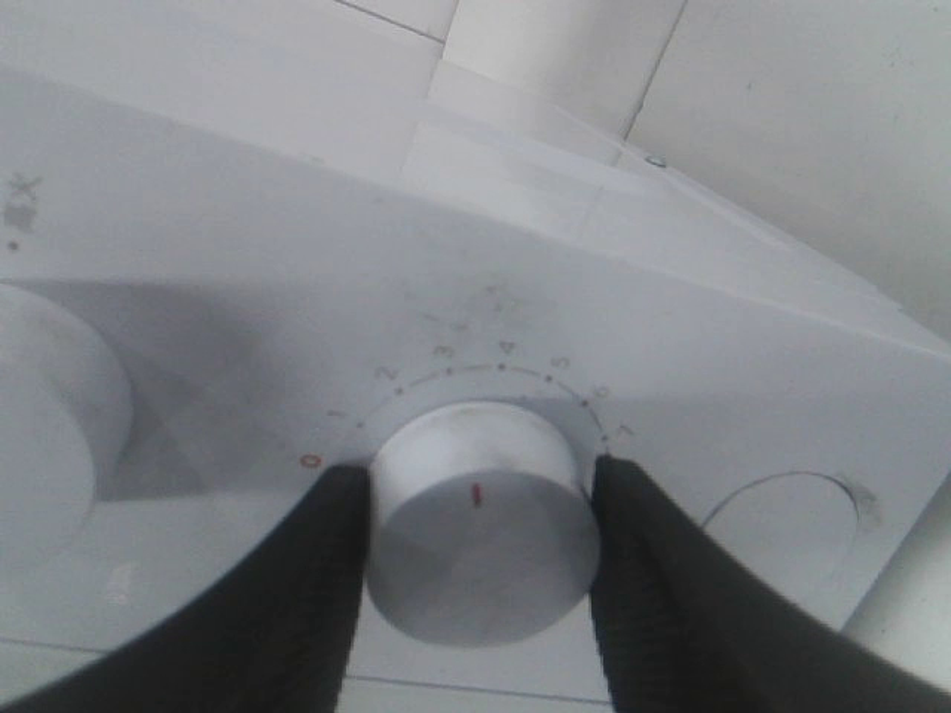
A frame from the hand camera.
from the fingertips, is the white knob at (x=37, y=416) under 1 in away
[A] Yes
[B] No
[B]

